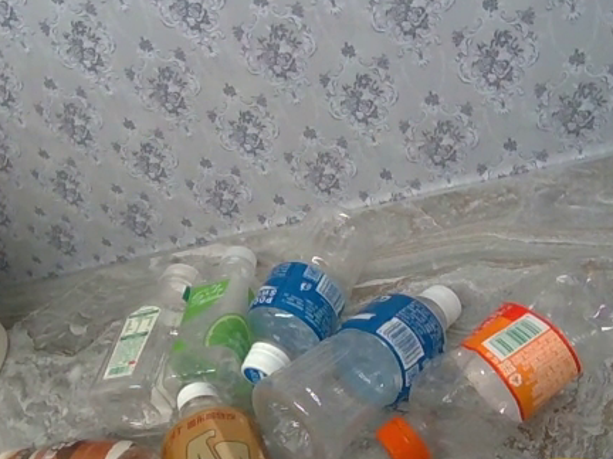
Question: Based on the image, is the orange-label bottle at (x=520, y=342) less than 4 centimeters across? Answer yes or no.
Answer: no

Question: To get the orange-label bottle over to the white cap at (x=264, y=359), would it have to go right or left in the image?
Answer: left

